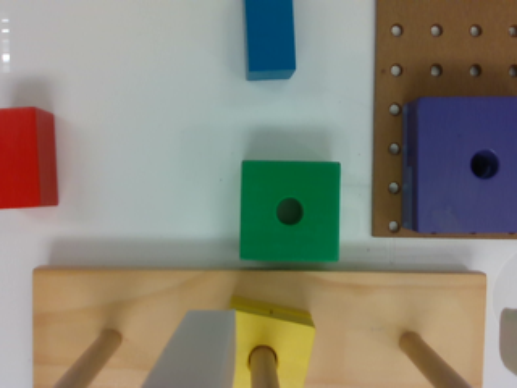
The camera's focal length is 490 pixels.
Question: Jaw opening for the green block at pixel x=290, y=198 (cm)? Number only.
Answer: 6

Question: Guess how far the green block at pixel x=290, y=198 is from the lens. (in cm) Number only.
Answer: 30

